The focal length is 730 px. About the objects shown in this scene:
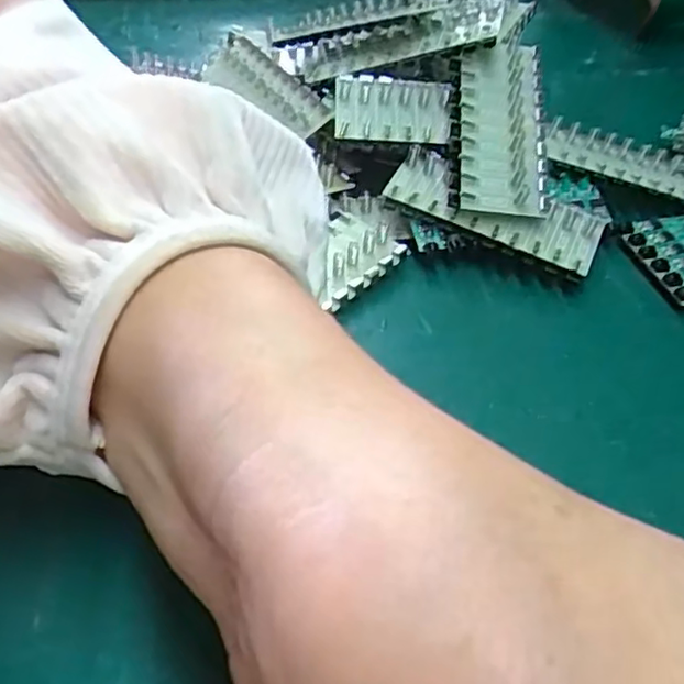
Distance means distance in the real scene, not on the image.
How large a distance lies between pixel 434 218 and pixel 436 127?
0.042m

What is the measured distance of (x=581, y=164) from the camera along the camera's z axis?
0.297m

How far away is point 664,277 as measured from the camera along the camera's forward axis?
0.264 meters

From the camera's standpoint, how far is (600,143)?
1.021 ft

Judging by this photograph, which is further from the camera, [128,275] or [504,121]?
[504,121]

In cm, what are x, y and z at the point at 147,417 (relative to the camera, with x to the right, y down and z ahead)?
(-3.5, 1.4, 13.3)

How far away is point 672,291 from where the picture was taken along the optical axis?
0.261 m

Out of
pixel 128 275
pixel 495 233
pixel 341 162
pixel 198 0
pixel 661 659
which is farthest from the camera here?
pixel 198 0

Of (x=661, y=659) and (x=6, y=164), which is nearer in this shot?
(x=661, y=659)

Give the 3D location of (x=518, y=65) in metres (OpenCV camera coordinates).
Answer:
(0.069, -0.109, 0.287)

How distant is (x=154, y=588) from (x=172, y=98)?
119 mm

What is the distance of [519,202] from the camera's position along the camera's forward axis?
26.6cm

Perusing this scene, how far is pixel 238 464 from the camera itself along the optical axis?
0.344 feet

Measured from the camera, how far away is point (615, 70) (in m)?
0.416

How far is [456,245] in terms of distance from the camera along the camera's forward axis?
0.897 ft

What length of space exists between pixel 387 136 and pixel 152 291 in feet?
0.565

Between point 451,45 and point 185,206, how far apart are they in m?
0.185

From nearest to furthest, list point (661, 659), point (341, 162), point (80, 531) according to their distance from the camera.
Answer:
point (661, 659)
point (80, 531)
point (341, 162)

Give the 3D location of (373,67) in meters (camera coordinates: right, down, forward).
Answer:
(0.013, -0.113, 0.301)

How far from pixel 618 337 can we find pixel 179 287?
17.3 centimetres

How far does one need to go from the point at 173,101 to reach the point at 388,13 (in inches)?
6.07

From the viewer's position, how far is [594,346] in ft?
0.848
